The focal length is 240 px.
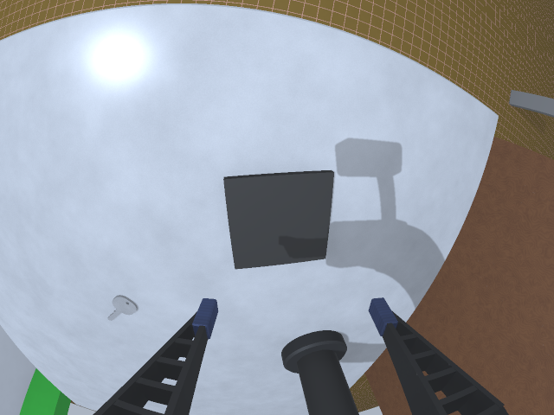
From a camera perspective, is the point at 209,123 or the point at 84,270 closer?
the point at 209,123

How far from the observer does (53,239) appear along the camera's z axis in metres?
0.16

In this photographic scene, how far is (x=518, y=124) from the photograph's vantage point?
1.06 meters

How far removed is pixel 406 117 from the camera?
0.562 feet

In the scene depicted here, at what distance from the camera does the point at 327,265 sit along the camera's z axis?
225mm

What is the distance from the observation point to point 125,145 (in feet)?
0.48

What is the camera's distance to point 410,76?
0.511 ft

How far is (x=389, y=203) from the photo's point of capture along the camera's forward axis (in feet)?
0.67

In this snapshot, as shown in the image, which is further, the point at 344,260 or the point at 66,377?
the point at 66,377

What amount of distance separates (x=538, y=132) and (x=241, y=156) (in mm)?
2593

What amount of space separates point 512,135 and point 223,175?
2036 mm

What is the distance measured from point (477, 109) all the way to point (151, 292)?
1.265ft

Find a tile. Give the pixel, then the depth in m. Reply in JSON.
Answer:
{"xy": [279, 217], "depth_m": 0.186}

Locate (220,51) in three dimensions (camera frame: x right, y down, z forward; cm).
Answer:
(-3.7, -10.2, 13.2)

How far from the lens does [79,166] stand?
0.14 metres

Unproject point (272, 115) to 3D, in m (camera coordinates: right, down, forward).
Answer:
(-0.003, -0.063, 0.157)

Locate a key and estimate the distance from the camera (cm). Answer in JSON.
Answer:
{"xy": [122, 306], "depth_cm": 20.8}

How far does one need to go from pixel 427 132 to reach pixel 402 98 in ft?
0.14

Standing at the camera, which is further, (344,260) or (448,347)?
(448,347)
